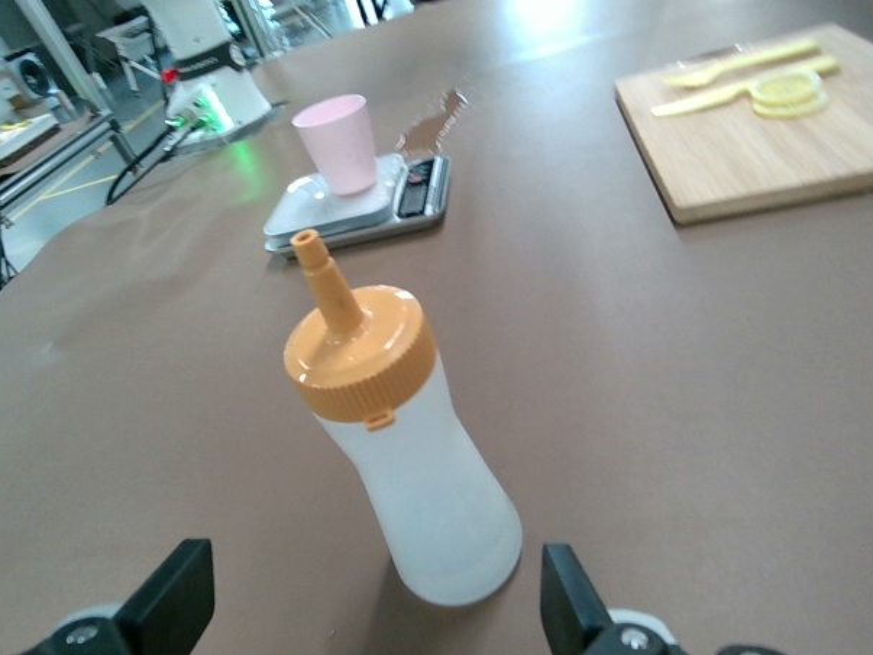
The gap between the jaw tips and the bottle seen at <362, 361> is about 0.060 m.
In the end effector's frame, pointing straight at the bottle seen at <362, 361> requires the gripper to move up.
